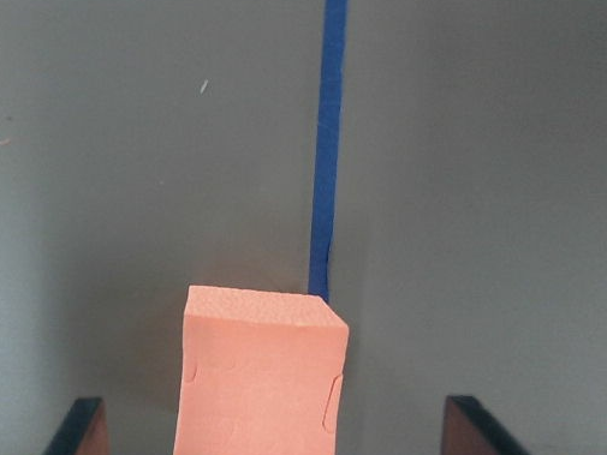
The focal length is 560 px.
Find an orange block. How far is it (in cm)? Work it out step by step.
Pixel: (263, 352)
Edge pixels: (182, 382), (339, 395)
Size in pixels = sqrt((339 - 182)^2 + (395 - 382)^2) = 158 px
Actual size: about 5.5 cm
Distance from the camera = focal length * actual size / size in pixels = 560 * 5.5 / 158 = 19.5 cm
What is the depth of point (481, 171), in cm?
25.1
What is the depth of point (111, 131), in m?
0.24
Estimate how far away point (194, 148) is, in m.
0.25
